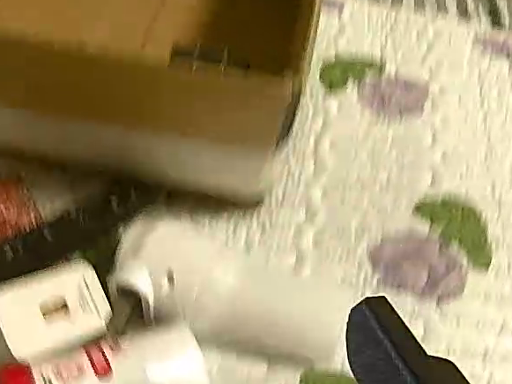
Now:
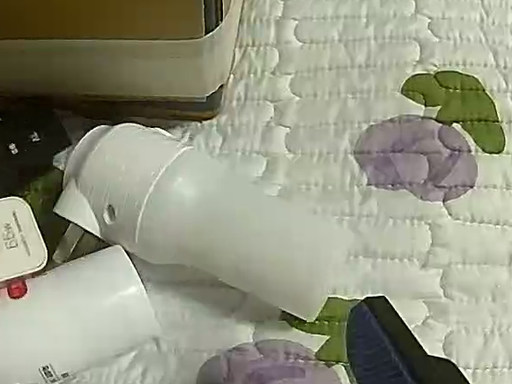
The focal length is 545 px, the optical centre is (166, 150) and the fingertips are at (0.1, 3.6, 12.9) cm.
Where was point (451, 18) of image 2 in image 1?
[461, 151]
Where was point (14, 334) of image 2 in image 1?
[80, 383]
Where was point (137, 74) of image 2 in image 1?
[200, 170]
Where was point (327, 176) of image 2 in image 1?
[345, 273]
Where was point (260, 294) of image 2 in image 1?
[284, 364]
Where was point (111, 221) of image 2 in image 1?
[167, 289]
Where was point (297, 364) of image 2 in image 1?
out of view
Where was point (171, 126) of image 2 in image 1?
[217, 213]
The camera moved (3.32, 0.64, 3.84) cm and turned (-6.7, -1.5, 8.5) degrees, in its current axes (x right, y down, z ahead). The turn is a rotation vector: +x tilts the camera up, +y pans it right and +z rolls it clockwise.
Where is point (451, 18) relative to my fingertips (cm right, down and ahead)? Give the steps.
Same point in image 1: (461, 151)
Lens distortion: too large to triangulate
Depth by eye ≈ 22.4 cm
Right of the camera ≈ 13.3 cm
Down from the camera ≈ -6.2 cm
Offset = (right, down, depth) - fingertips = (13.3, -6.2, 22.4) - (0.1, 3.6, 12.9) = (13.2, -9.8, 9.5) cm
Between the fingers? no
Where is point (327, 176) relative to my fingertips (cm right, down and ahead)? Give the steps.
Same point in image 1: (345, 273)
Lens distortion: too large to triangulate
Depth by eye ≈ 20.0 cm
Right of the camera ≈ 6.1 cm
Down from the camera ≈ 1.0 cm
Offset = (right, down, depth) - fingertips = (6.1, 1.0, 20.0) - (0.1, 3.6, 12.9) = (6.0, -2.6, 7.1) cm
Between the fingers? no
